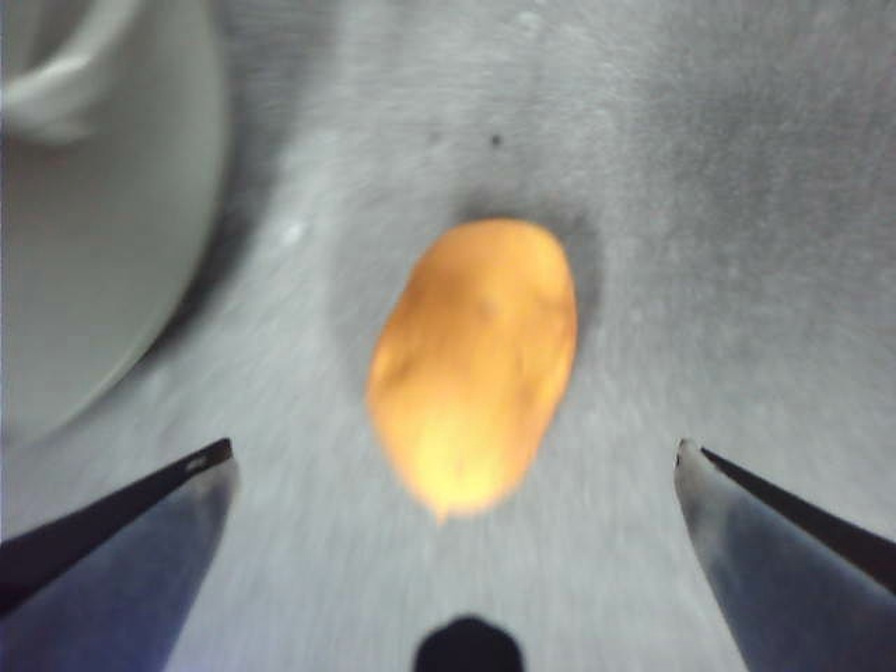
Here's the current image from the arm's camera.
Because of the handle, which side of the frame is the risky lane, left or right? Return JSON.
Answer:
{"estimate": "left"}
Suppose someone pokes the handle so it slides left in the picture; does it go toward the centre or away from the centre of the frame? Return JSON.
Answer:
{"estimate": "away from the centre"}
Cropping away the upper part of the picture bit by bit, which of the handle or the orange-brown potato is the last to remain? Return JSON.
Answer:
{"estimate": "the orange-brown potato"}
